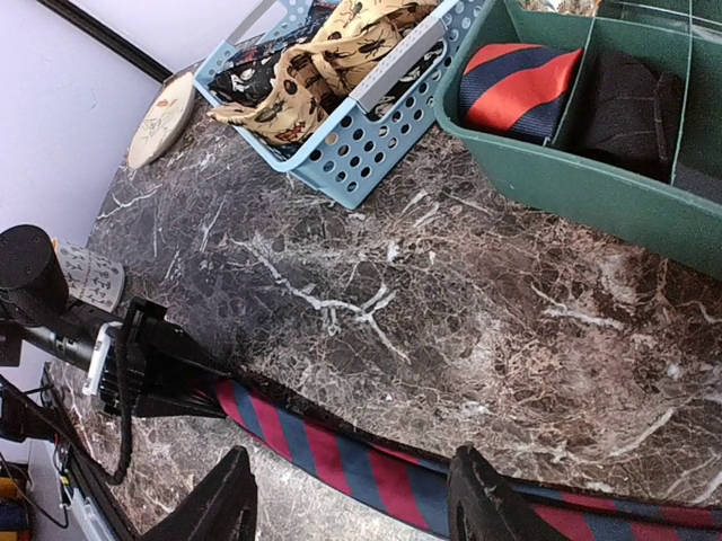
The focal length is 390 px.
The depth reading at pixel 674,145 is 13.4 cm.
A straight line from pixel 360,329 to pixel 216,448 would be 17.6 cm long.
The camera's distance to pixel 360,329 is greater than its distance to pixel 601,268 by 7.6 cm.
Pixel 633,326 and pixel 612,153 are 9.3 cm apart.
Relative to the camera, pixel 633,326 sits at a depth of 17.0 cm.
